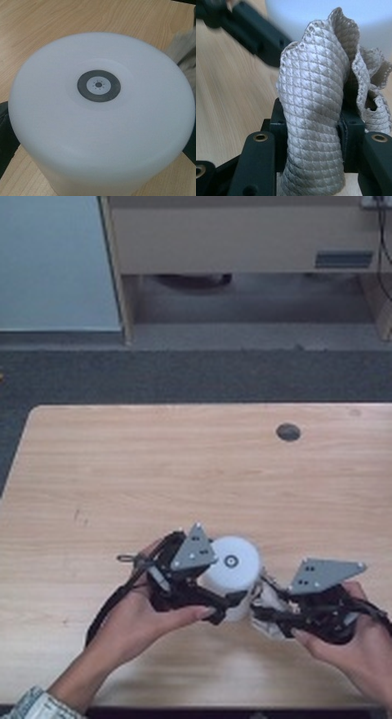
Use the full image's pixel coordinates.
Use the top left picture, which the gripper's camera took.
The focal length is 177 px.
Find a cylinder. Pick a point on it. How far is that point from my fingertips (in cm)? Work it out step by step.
Where the fingertips would meet: pixel (92, 108), depth ≈ 11.2 cm
Cylinder: pixel (99, 118), depth ≈ 6.0 cm
Forward = object depth - fingertip depth = 6.0 - 11.2 = -5.2 cm
Right of the fingertips ≈ -0.3 cm
Down from the fingertips ≈ 0.1 cm
Distance = √(forward² + right² + down²) = √((-5.2)² + (-0.3)² + 0.1²) = 5.2 cm
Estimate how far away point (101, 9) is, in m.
0.353
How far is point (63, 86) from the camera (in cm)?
6.9
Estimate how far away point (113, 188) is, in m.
0.057
